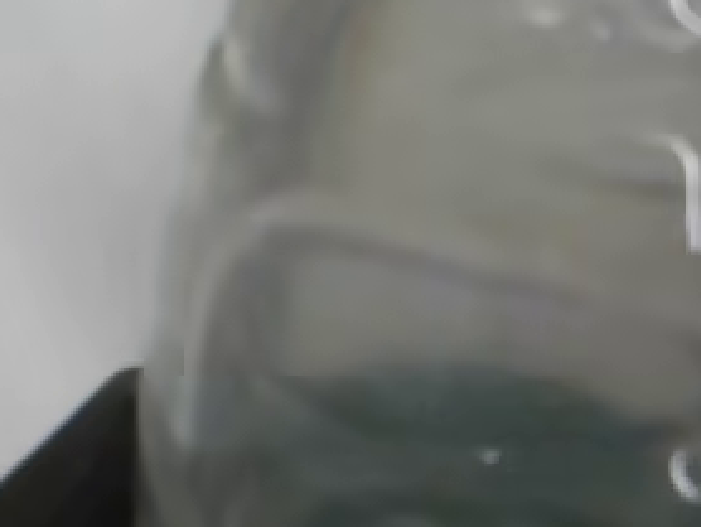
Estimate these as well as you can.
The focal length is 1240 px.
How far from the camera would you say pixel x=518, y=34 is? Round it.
approximately 0.28m
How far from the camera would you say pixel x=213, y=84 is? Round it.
approximately 0.25m
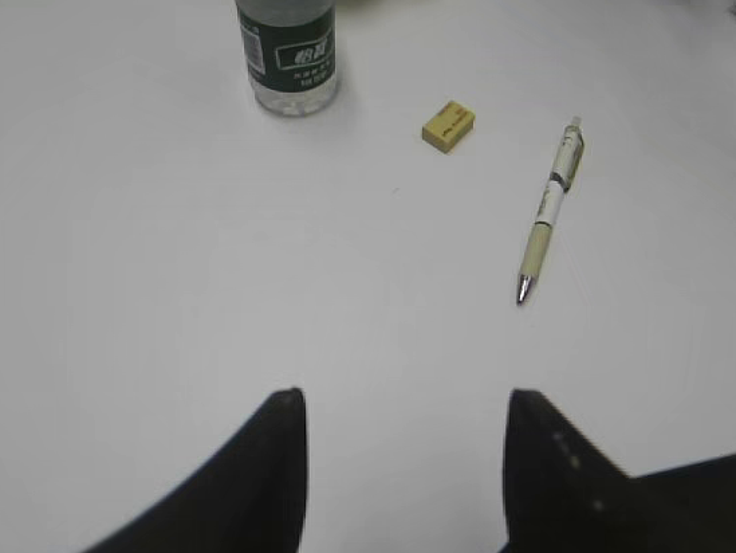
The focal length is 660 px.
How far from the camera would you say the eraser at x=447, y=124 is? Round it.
approximately 0.43m
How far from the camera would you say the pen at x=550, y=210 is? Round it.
approximately 0.40m
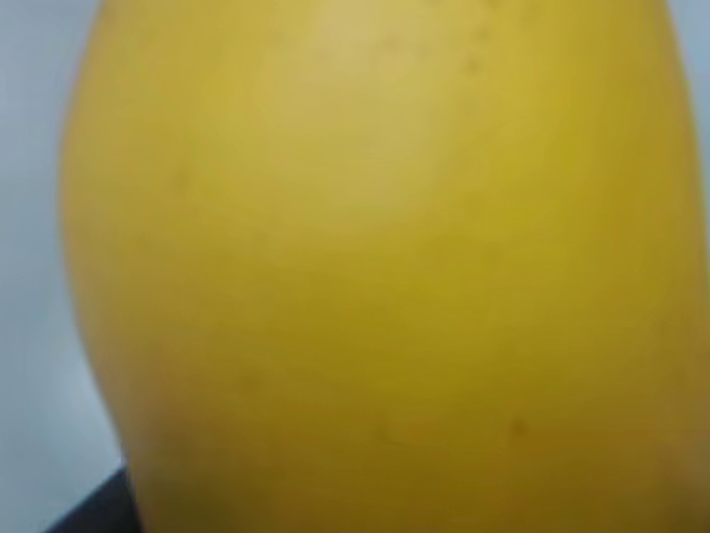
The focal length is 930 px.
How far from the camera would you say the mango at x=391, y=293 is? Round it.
approximately 0.07m
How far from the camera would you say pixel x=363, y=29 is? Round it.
approximately 0.07m
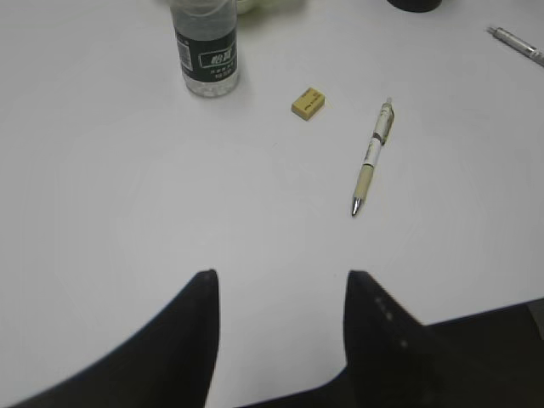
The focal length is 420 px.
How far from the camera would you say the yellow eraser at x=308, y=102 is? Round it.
approximately 0.43m
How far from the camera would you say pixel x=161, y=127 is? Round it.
approximately 0.42m
